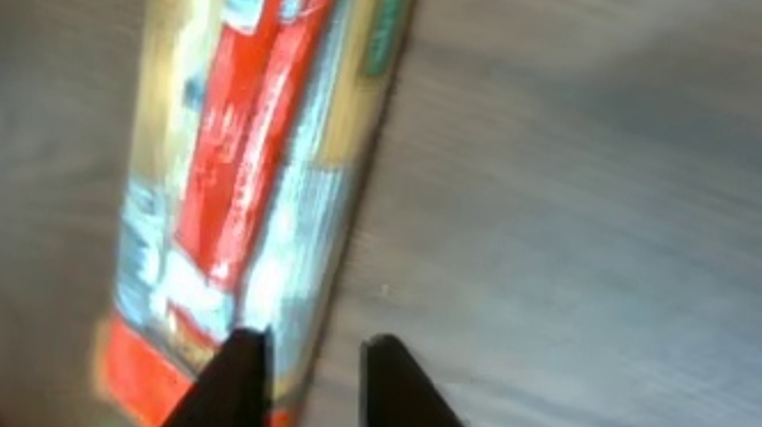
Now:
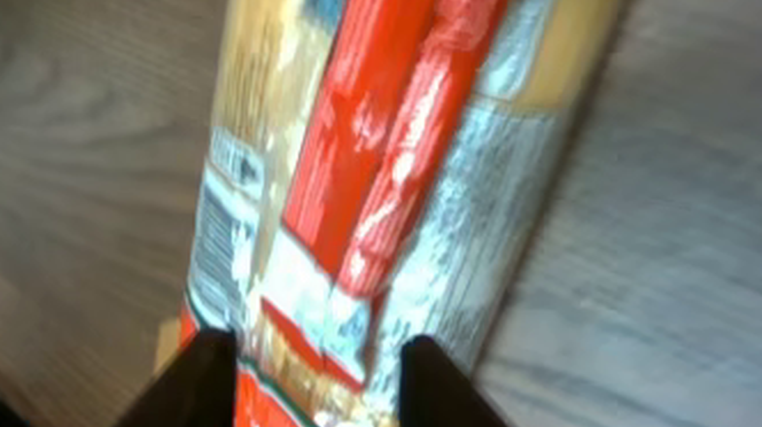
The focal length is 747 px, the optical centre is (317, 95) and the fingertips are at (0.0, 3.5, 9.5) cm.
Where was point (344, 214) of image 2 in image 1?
[211, 234]
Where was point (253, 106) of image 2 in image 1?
[155, 160]
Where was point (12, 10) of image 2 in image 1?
out of view
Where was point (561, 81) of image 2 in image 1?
[343, 148]
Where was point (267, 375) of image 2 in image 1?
[174, 349]
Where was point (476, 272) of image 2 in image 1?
[303, 271]
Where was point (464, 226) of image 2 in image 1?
[291, 241]
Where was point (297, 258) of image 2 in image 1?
[184, 266]
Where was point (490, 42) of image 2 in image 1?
[289, 128]
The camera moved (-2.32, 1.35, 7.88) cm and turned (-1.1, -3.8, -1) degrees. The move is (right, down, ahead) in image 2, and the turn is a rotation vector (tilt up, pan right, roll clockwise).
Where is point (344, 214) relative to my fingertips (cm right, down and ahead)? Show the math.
In image 1: (211, 234)
Lens distortion: small
Without the rotation = (211, 234) rotated by (1.1, 3.8, 1) degrees = (259, 217)
Disparity in x = 259 − 344 = -85 px
Pixels from centre = 259 − 317 = -58 px
Depth = (focal length × move right − pixels from centre × move ahead) ÷ disparity = (747 × (-2.32) − (-58) × 7.88) ÷ (-85) = (-1733.04 − (-457.04)) ÷ (-85) = -1276 ÷ (-85) = 15.0 cm
Right of the camera = (x − centre x) × depth ÷ focal length = (344 − 317) × 15.0 ÷ 747 = 0.5 cm
Down from the camera = (y − centre y) × depth ÷ focal length = (214 − 95) × 15.0 ÷ 747 = 2.4 cm
From the fingertips = (right, down, depth) − fingertips = (0.5, 2.4, 15.0) − (0.0, 3.5, 9.5) = (0.5, -1.1, 5.5) cm
Is that point where the fingertips would close? no
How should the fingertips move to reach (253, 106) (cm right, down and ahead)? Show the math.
In image 1: (155, 160)
Lens distortion: small
Without the rotation = (155, 160) rotated by (1.1, 3.8, 1) degrees = (205, 143)
Disparity in x = 205 − 253 = -48 px
Pixels from centre = 205 − 317 = -112 px
Depth = (focal length × move right − pixels from centre × move ahead) ÷ disparity = (747 × (-2.32) − (-112) × 7.88) ÷ (-48) = (-1733.04 − (-882.56)) ÷ (-48) = -850.48 ÷ (-48) = 17.7 cm
Right of the camera = (x − centre x) × depth ÷ focal length = (253 − 317) × 17.7 ÷ 747 = -1.5 cm
Down from the camera = (y − centre y) × depth ÷ focal length = (106 − 95) × 17.7 ÷ 747 = 0.3 cm
From the fingertips = (right, down, depth) − fingertips = (-1.5, 0.3, 17.7) − (0.0, 3.5, 9.5) = (-1.5, -3.2, 8.2) cm
Is that point where the fingertips would close? no
